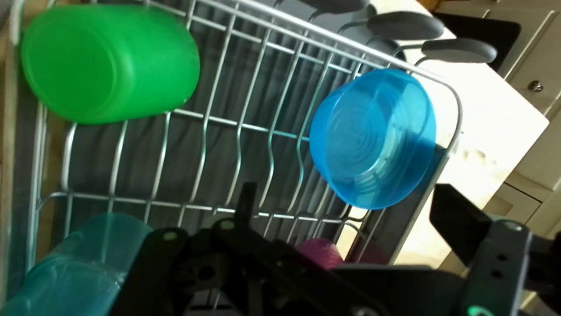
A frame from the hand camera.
Query: What distance is the blue bowl at (x=372, y=140) from the camera at, in cm? Leave out the unit.
Result: 33
Query: What's the z-distance of the spot at (x=294, y=275) from the camera, in cm? Leave out the unit.
Result: 8
Query: What's the depth of the spot at (x=482, y=186) in this frame, in cm? Leave out the unit.
Result: 52
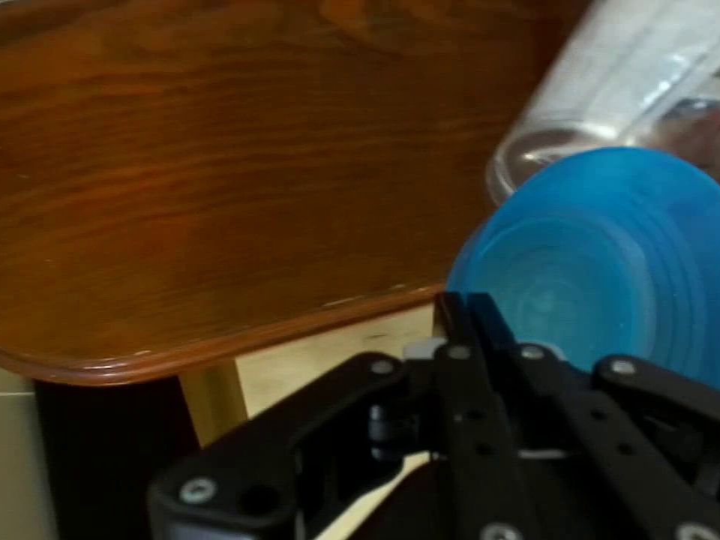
Query: What distance is the blue bowl at (x=632, y=278) from the camera at, in cm? Leave out the unit.
Result: 21
Query: What's the z-distance of the spot at (x=392, y=226) from the camera, in cm? Leave out the unit.
Result: 34
Query: What's the depth of the spot at (x=218, y=445) in this frame, in cm? Leave out the unit.
Result: 9
